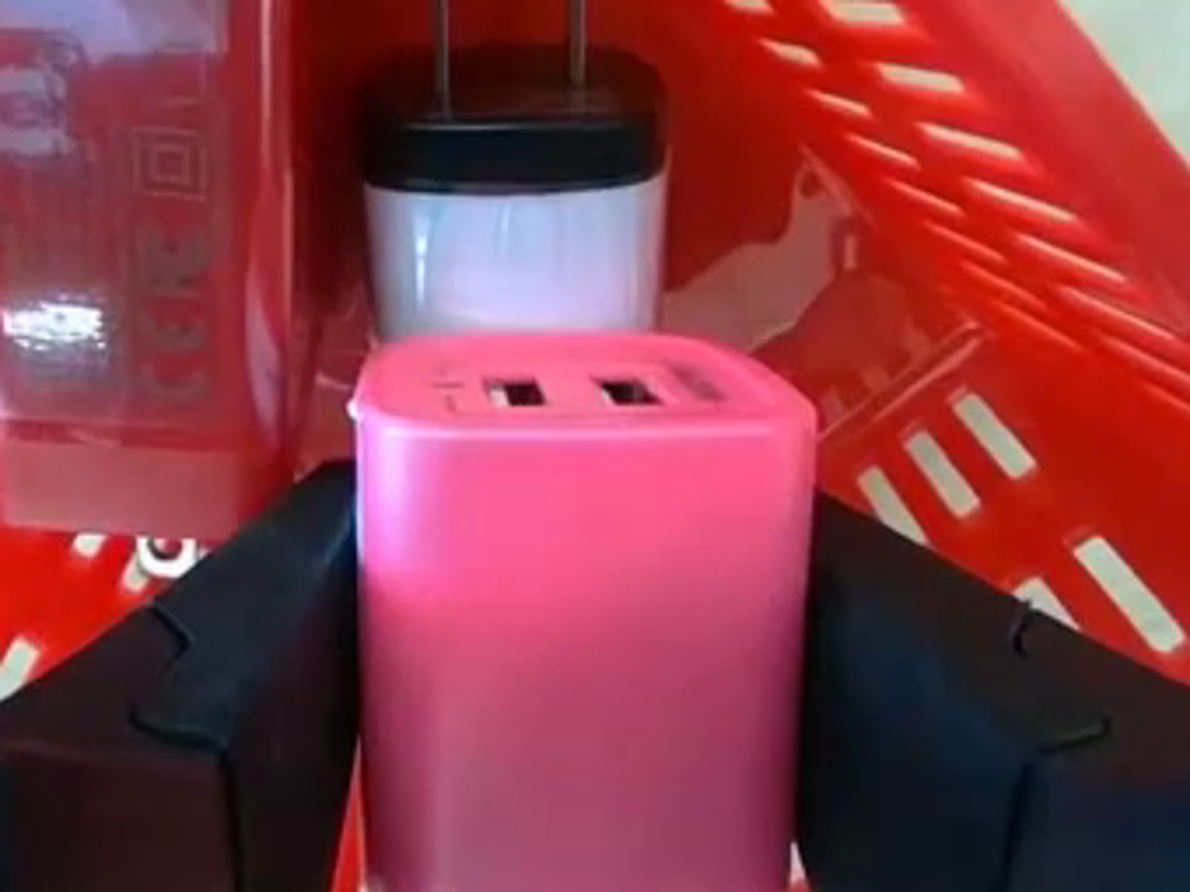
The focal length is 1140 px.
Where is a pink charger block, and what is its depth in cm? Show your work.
Location: (586, 466)
Edges: (362, 638), (799, 638)
Span in the image = 799 − 362 = 437 px
Real span ≈ 3.1 cm
Depth = focal length × real span / span in the image = 1140 × 3.1 / 437 = 8.1 cm
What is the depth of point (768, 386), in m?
0.09
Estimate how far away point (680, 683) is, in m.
0.08
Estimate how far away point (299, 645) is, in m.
0.08
